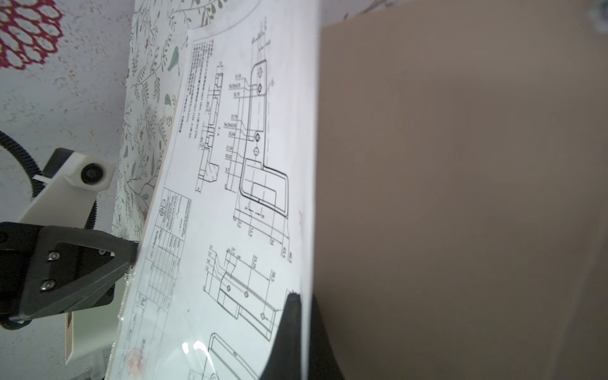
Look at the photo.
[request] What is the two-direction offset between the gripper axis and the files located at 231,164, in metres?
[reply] left: 0.043 m, up: 0.038 m
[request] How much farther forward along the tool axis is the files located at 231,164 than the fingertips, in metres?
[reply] 0.063 m
